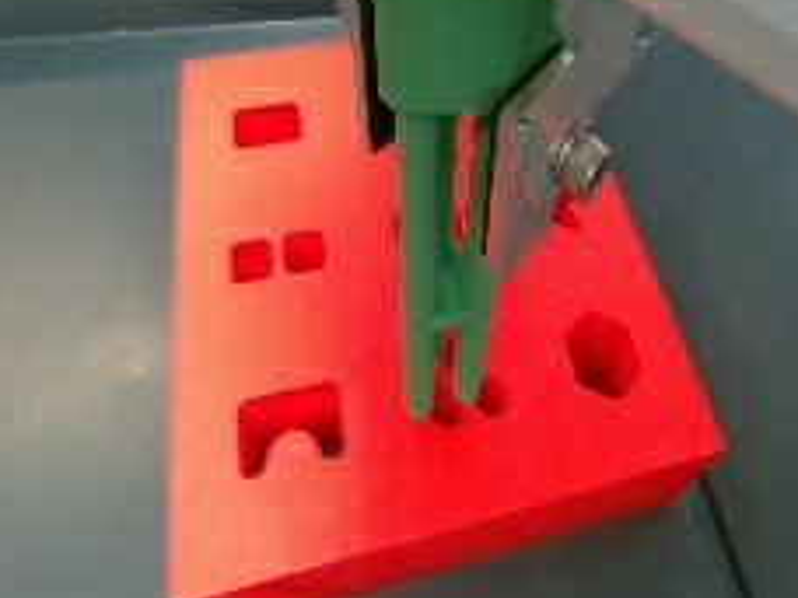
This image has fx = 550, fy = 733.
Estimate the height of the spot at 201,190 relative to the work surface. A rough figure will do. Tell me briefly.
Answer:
Its height is 5 cm.
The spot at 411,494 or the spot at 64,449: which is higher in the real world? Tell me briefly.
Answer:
It's the spot at 411,494.
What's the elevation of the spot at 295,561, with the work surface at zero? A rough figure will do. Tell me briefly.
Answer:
Its height is 5 cm.
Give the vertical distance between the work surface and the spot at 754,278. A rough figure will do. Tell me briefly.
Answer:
Its height is 5 cm.
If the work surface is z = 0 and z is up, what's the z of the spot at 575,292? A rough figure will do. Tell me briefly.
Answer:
Its height is 5 cm.
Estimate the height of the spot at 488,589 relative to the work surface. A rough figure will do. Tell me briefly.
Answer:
It's 0 cm up.
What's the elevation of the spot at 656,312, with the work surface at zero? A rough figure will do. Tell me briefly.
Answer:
It's 5 cm up.
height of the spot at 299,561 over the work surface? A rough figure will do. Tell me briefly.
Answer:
Its height is 5 cm.
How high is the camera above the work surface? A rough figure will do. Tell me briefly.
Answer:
It's 26 cm up.
